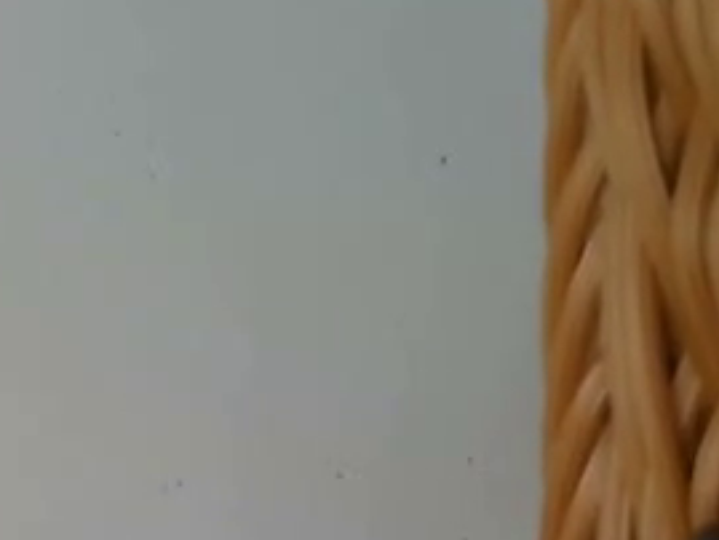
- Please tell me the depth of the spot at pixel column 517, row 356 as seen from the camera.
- 0.329 meters
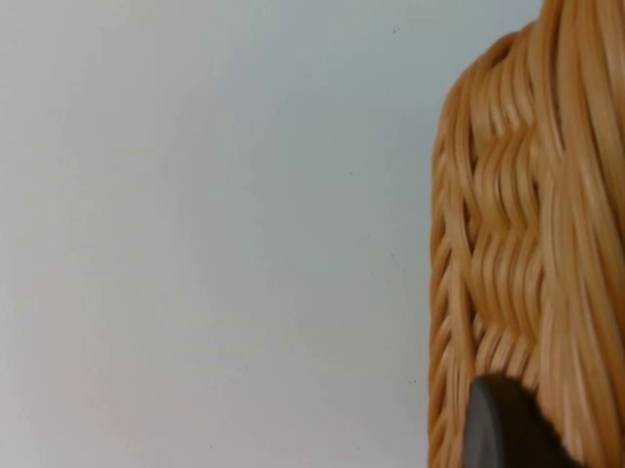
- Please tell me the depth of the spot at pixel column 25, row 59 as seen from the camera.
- 0.264 meters
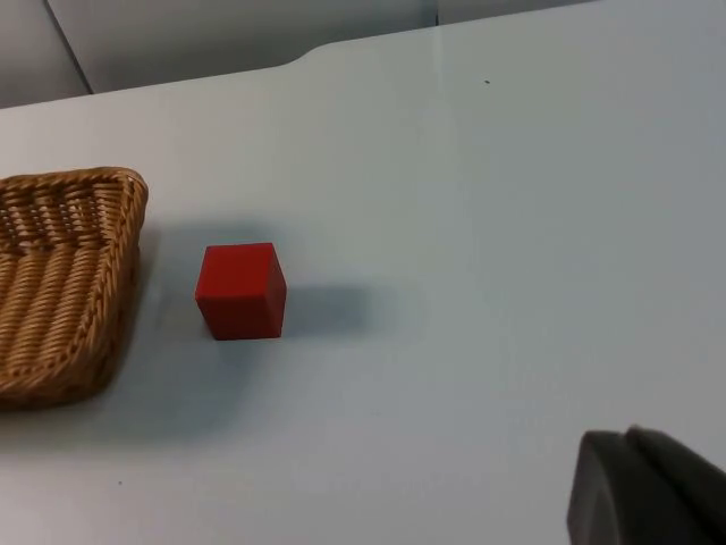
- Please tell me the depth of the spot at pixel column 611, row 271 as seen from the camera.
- 0.502 meters
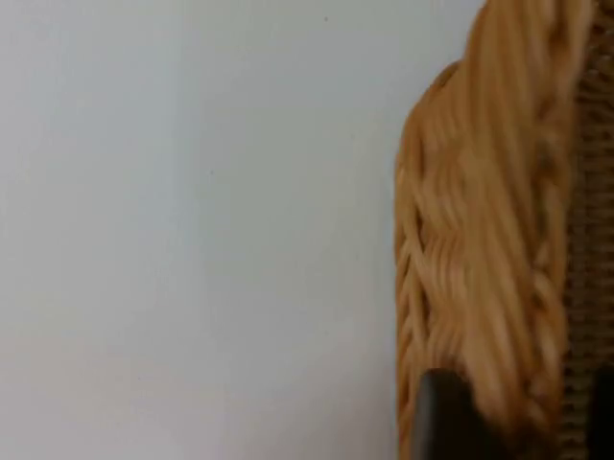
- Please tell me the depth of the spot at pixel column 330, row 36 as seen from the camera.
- 0.175 meters
